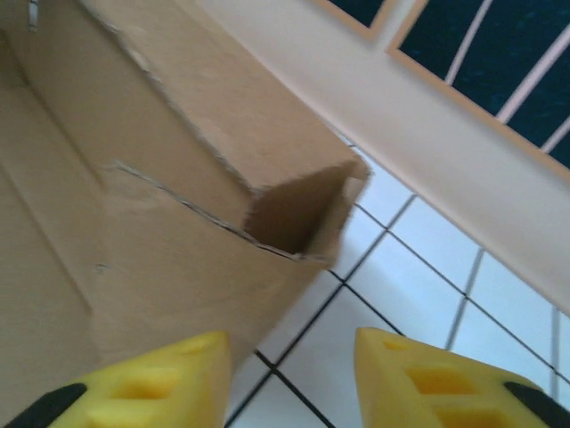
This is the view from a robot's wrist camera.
1. How distant is point x=131, y=371 from point x=131, y=364, in mm? Roughly is fine. Write numbers in words.
Two millimetres
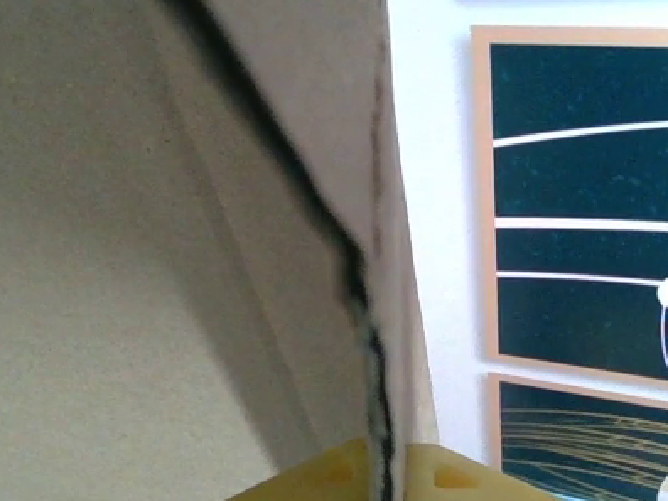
2. How distant is point x=613, y=498 from point x=528, y=103, in mm? Roughly is fine. Write numbers in words.
Five hundred eleven millimetres
